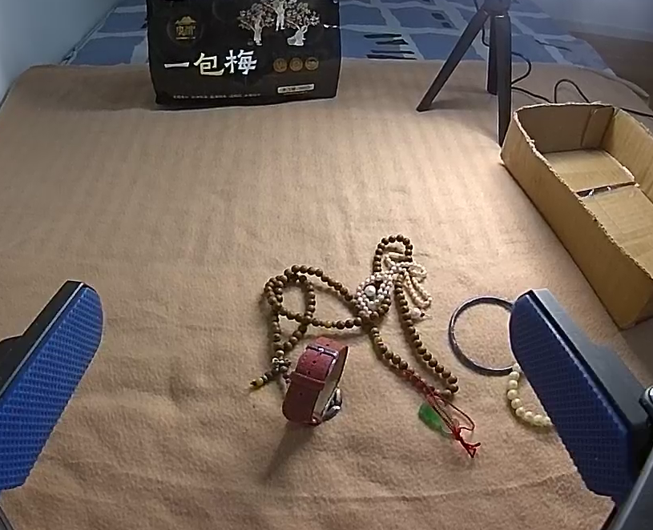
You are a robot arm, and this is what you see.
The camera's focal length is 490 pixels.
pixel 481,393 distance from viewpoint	337 millimetres.
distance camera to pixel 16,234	405 millimetres.
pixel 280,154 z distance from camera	518 millimetres.
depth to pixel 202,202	458 millimetres.
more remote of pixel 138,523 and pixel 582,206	Pixel 582,206.
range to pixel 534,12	959 millimetres.
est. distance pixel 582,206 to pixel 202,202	345 millimetres.
